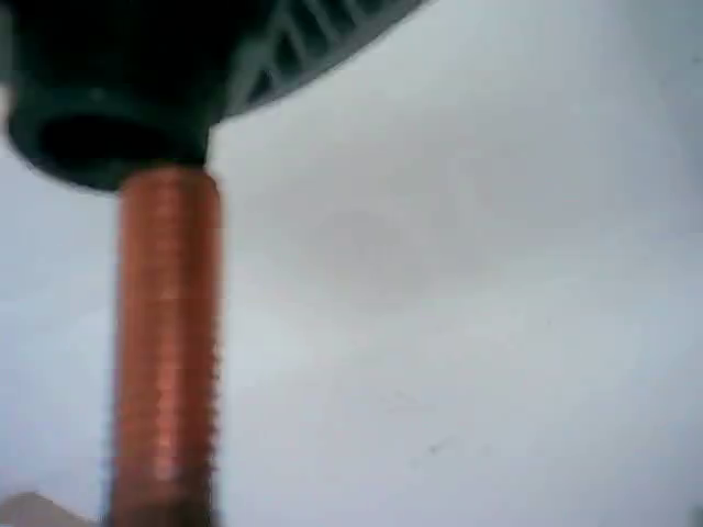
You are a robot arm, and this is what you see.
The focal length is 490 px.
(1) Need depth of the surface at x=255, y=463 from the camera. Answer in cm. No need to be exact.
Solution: 23 cm
